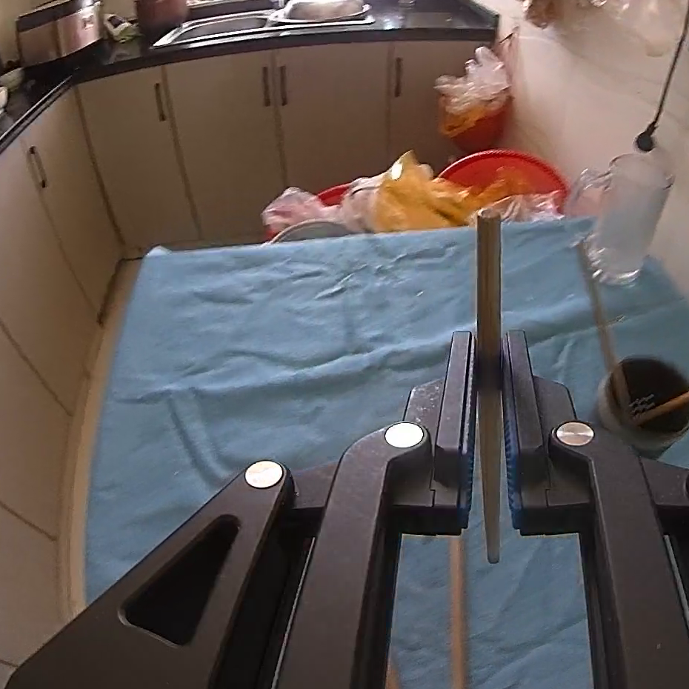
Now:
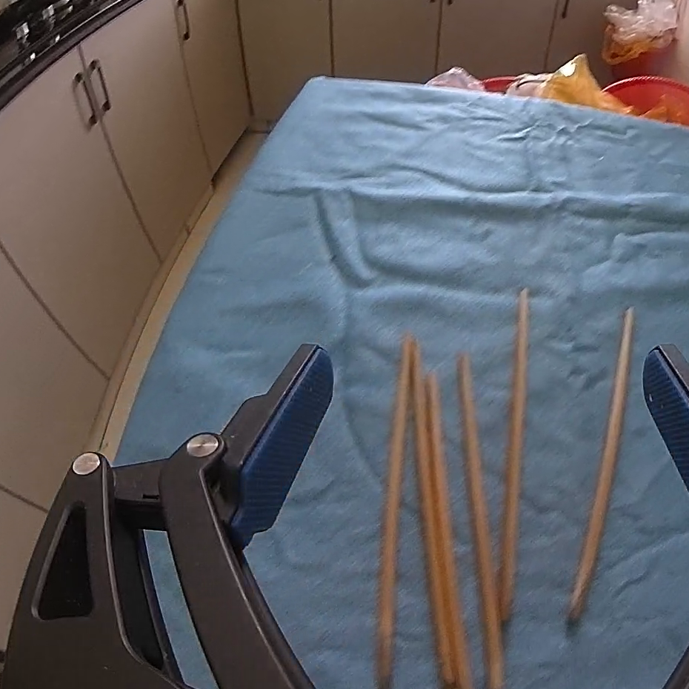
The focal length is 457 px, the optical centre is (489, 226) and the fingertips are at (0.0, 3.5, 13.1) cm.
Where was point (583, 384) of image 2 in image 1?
[422, 541]
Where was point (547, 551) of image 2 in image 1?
[424, 678]
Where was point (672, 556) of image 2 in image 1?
[537, 665]
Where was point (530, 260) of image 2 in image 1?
[358, 430]
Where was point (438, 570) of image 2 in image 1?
out of view
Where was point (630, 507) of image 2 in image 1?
[488, 633]
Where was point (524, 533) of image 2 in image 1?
[402, 668]
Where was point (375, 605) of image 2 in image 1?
out of view
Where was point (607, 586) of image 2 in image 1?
out of view
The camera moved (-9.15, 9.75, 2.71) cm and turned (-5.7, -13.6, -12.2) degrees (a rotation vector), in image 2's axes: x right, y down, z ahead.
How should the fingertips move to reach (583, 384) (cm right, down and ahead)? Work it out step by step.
Same point in image 1: (422, 541)
Lens distortion: too large to triangulate
Depth by eye ~ 30.1 cm
Right of the camera ~ 6.6 cm
Down from the camera ~ 11.0 cm
From the fingertips = (right, down, depth) - fingertips = (6.6, 11.0, 30.1) - (0.0, 3.5, 13.1) = (6.6, 7.5, 17.0) cm
Between the fingers? no
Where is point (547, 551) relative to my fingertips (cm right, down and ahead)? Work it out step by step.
Same point in image 1: (424, 678)
Lens distortion: too large to triangulate
Depth by eye ~ 21.4 cm
Right of the camera ~ 3.4 cm
Down from the camera ~ 18.8 cm
From the fingertips = (right, down, depth) - fingertips = (3.4, 18.8, 21.4) - (0.0, 3.5, 13.1) = (3.4, 15.3, 8.3) cm
Between the fingers? no
